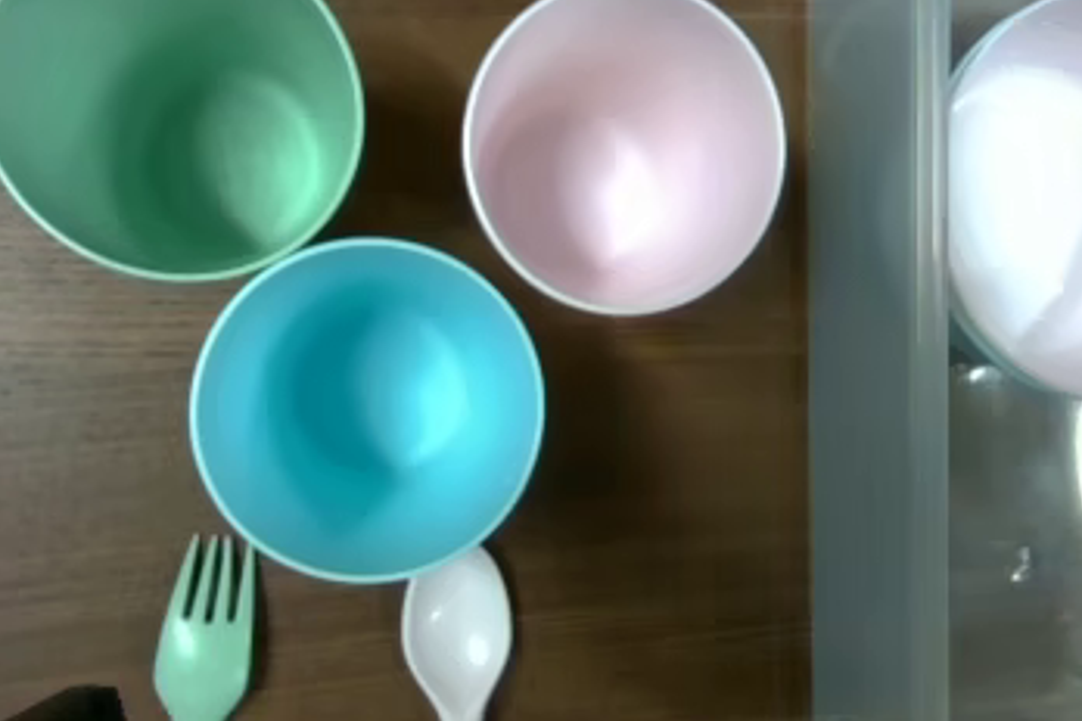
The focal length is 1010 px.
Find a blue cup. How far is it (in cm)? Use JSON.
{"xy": [371, 393], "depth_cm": 30.0}
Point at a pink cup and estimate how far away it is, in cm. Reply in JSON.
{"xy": [626, 141], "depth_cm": 31.1}
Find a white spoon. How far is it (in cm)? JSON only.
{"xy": [461, 607], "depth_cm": 30.7}
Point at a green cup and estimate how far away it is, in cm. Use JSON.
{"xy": [169, 110], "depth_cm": 28.0}
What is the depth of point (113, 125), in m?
0.26
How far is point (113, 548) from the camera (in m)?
0.29
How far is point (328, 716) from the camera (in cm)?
30.6
